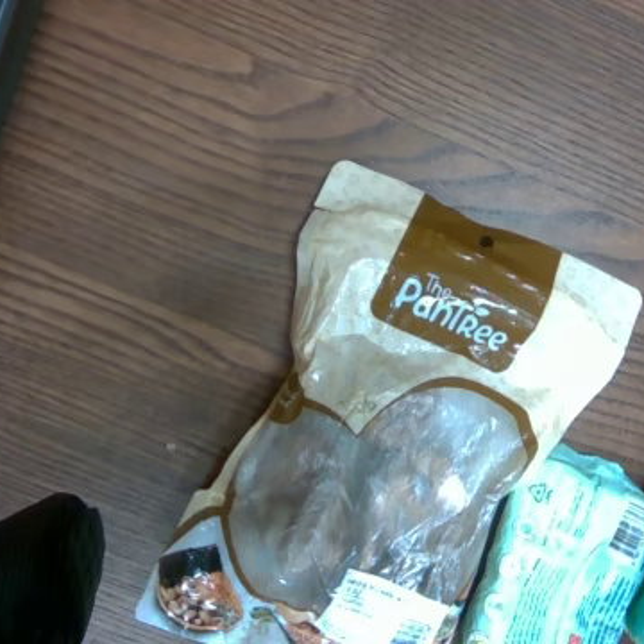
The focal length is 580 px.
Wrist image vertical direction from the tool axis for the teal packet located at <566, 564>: Down.
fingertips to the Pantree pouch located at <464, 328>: 0.164m.
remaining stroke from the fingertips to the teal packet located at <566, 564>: 0.123m.
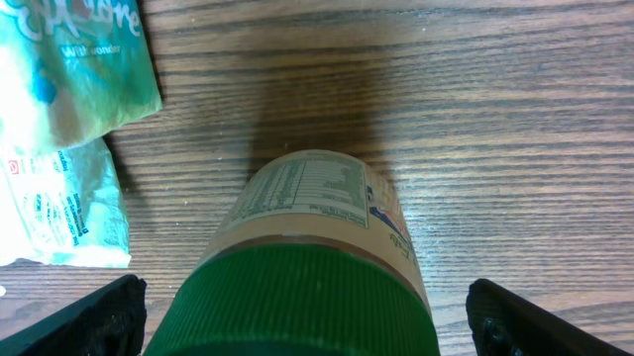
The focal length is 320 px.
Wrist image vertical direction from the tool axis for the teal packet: Up.
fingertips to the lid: 0.038m.
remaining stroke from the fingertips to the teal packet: 0.015m.
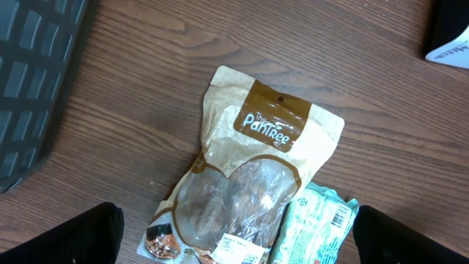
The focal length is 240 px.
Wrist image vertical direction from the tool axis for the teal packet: Down.
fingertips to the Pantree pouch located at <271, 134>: 0.164m.
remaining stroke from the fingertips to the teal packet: 0.130m.
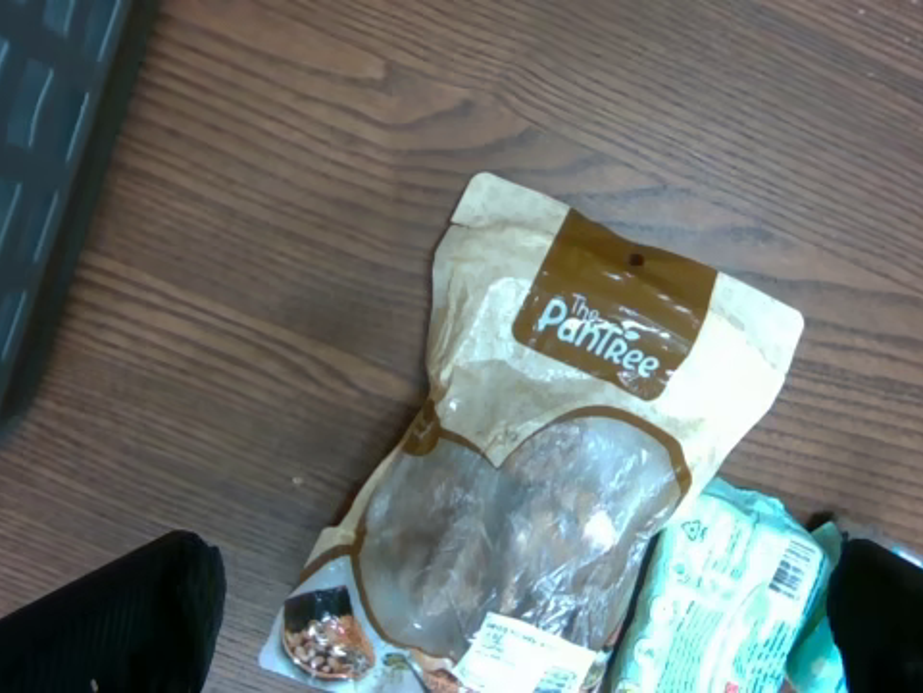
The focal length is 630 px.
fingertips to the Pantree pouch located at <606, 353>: 0.163m.
